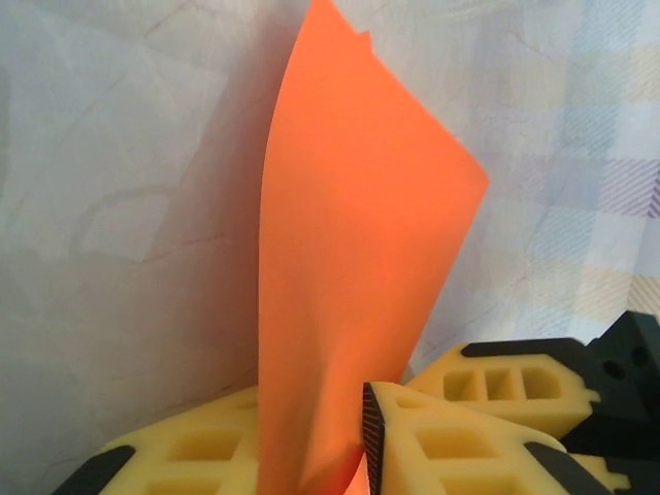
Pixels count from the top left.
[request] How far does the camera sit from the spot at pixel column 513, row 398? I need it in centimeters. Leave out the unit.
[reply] 12.2
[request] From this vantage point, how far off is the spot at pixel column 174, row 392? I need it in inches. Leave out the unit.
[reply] 3.2
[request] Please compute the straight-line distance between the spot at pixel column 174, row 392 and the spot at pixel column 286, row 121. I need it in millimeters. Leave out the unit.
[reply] 60
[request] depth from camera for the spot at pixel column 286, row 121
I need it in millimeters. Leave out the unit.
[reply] 83
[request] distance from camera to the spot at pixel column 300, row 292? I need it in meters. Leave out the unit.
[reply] 0.084
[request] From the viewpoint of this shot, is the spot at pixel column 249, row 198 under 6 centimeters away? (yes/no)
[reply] no
